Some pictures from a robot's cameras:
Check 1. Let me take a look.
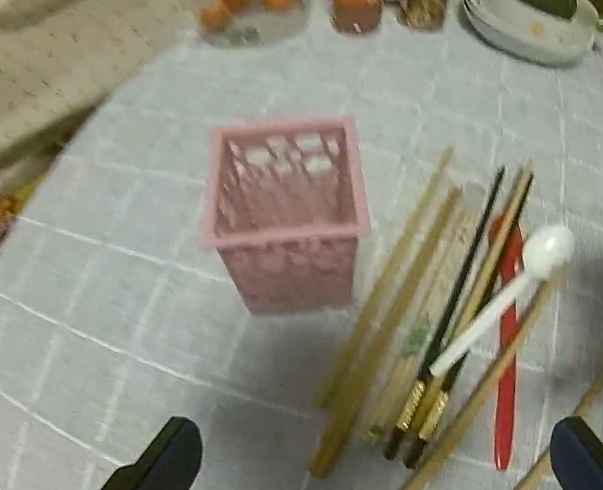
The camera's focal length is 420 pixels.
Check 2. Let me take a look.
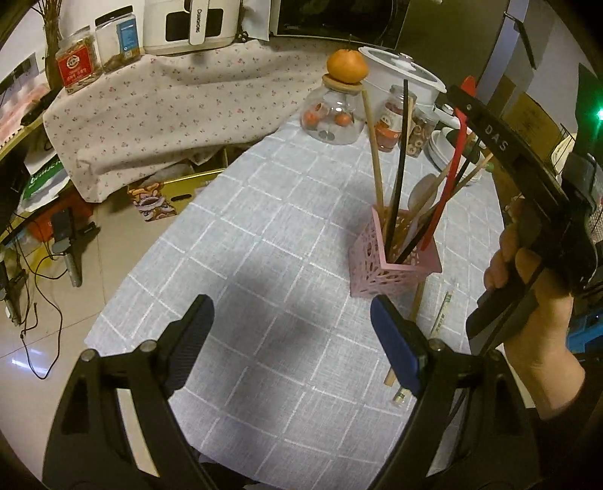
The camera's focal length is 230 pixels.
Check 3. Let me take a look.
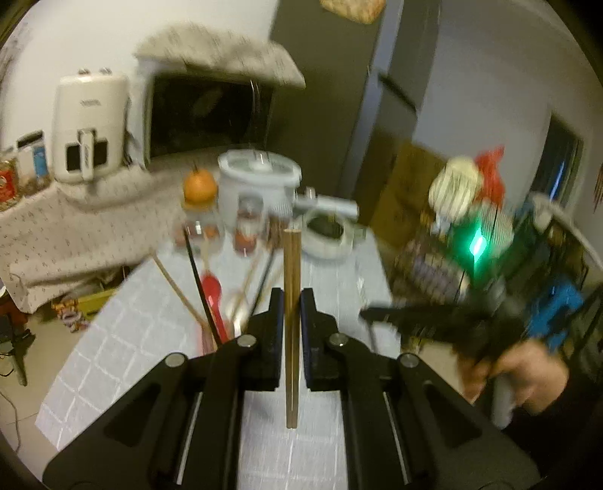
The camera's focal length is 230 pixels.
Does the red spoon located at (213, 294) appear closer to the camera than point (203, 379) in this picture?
No
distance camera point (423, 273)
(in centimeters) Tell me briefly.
Roughly 63.0 cm.
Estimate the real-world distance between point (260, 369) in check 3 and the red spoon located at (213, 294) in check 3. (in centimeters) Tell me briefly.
My estimate is 22.6 cm.
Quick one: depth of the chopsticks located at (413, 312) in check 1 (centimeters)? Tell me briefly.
The depth is 26.7 cm.
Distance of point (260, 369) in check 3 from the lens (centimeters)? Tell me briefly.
It's about 7.0 cm away.
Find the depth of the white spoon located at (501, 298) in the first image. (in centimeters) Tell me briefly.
Approximately 25.4 cm.
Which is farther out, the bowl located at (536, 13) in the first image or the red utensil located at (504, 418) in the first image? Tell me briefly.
It's the bowl.
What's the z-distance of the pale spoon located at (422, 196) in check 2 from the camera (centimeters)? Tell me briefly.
Close to 21.6 cm.
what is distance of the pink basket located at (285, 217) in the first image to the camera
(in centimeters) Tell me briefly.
It's roughly 28.9 cm from the lens.
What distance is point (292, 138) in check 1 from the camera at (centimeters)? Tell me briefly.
About 23.0 cm from the camera.
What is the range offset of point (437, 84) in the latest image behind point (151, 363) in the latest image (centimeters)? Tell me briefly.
124.9 cm, approximately.
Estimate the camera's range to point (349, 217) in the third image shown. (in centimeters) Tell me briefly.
I'd say 70.6 cm.
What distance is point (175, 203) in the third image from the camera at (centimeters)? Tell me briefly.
Maybe 68.7 cm.
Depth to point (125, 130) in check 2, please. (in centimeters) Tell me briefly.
The depth is 39.8 cm.
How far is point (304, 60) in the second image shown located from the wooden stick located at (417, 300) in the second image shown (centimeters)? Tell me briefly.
Approximately 63.2 cm.
